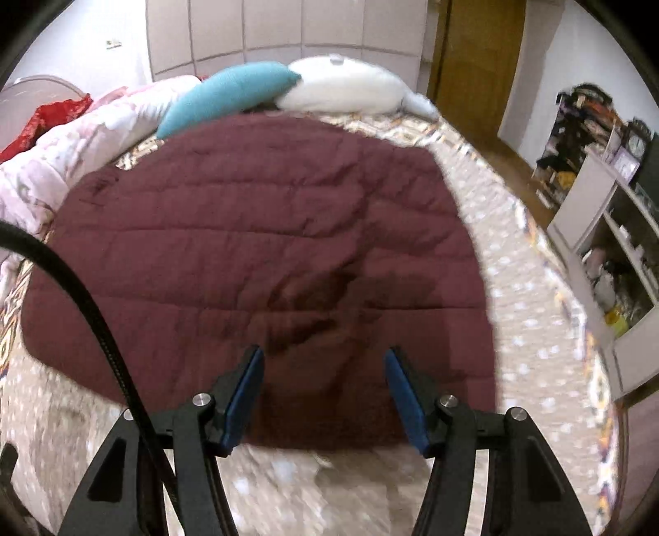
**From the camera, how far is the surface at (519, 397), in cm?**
16.6

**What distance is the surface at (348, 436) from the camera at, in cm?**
12.3

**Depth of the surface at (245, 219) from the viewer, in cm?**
15.5

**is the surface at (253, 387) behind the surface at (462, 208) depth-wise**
no

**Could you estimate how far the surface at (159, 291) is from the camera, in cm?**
12.5

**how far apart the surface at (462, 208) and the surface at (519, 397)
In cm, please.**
27.5

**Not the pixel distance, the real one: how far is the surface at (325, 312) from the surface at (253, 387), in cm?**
6.4

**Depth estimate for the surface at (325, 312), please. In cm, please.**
14.4

